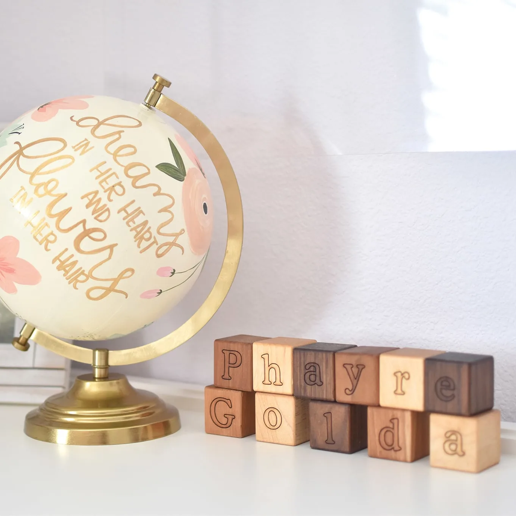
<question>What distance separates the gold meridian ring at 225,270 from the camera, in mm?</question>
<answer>About 877 mm.</answer>
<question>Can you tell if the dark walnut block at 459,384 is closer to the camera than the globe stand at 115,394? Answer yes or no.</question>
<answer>Yes.</answer>
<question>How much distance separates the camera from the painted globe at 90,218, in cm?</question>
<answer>About 76.3 cm.</answer>
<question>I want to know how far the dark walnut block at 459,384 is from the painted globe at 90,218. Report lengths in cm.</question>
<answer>About 29.0 cm.</answer>
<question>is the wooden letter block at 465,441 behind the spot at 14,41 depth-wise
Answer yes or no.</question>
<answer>No.</answer>
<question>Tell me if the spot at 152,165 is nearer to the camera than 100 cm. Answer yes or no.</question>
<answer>Yes.</answer>
